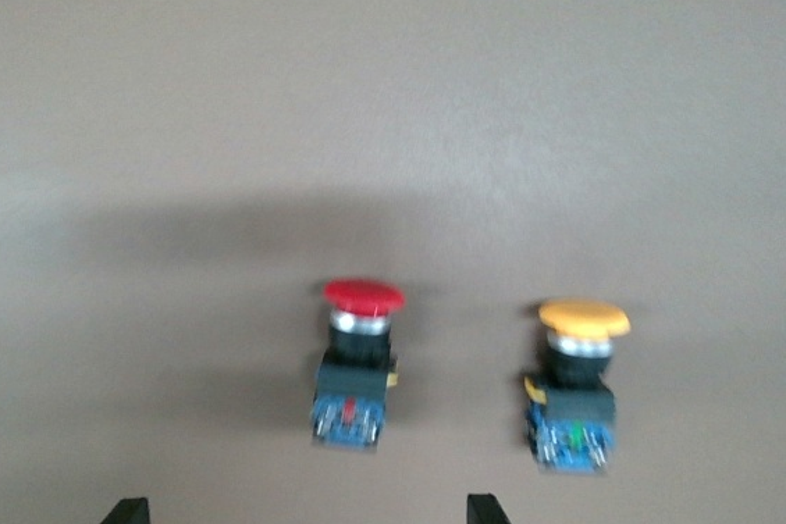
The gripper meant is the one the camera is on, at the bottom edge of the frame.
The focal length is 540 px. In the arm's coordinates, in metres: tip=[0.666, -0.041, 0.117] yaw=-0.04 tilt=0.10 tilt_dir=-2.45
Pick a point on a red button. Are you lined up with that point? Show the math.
Red button: pixel (355, 364)
Where the gripper would land: (333, 402)
Gap right in the image ≈ 0.009 m
Gap up in the image ≈ 0.016 m
Image right, in the arm's axes = (cos(yaw), sin(yaw)) = (cos(-0.04), sin(-0.04)) = (0.999, -0.040)
Image up, in the arm's axes = (-sin(yaw), cos(yaw)) = (0.040, 0.999)
Move = gap right · image right + gap up · image up = 0.009 · (0.999, -0.040) + 0.016 · (0.040, 0.999) = (0.010, 0.016) m
Target = tip + move = (0.666, -0.041) + (0.010, 0.016) = (0.676, -0.025) m
Distance to move = √(0.010² + 0.016²) = 0.019 m
Lined up (within 0.02 m)? 0.019 < 0.02, so yes
